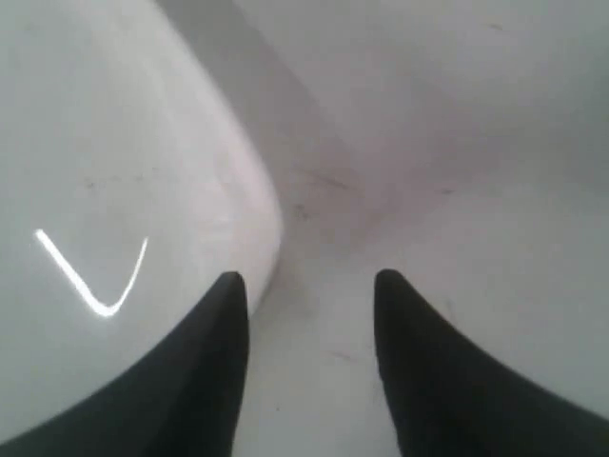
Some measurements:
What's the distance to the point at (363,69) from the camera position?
The camera is 16 centimeters from the point at (363,69).

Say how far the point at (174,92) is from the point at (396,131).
It comes to 8 centimeters.

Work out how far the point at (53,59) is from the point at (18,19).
Straight line: 2 centimeters.

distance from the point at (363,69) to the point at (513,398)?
About 11 centimeters.

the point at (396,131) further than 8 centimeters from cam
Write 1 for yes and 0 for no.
1

